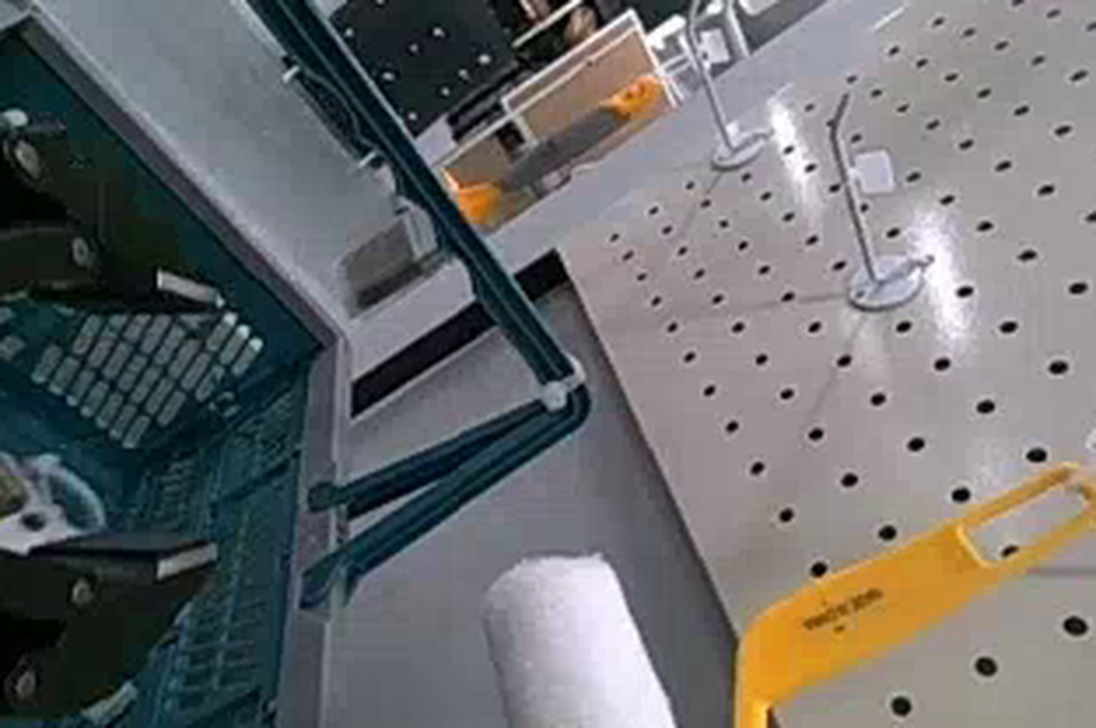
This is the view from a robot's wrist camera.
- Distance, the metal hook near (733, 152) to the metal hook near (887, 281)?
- 17.6 centimeters.
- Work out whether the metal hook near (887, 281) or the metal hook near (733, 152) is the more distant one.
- The metal hook near (733, 152).
